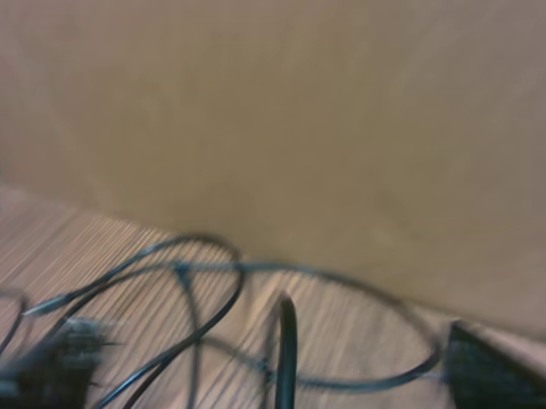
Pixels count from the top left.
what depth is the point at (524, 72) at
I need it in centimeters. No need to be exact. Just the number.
15
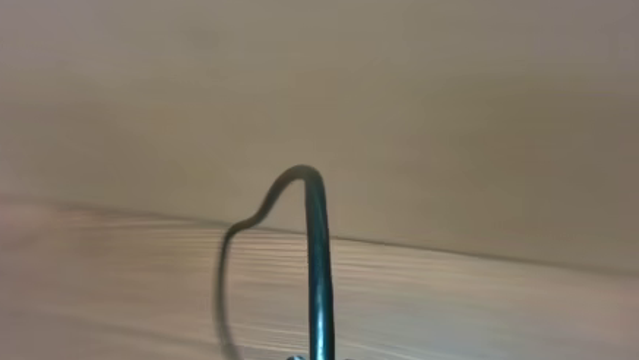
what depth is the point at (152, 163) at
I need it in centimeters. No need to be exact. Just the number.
60
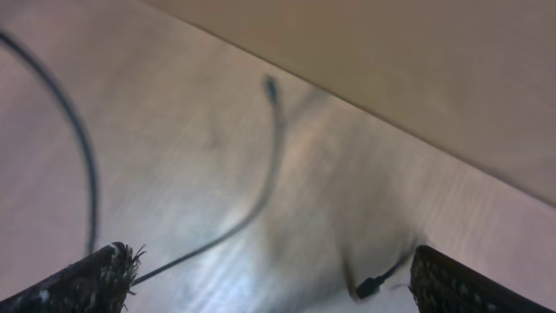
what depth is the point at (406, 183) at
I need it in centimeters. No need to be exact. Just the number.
30
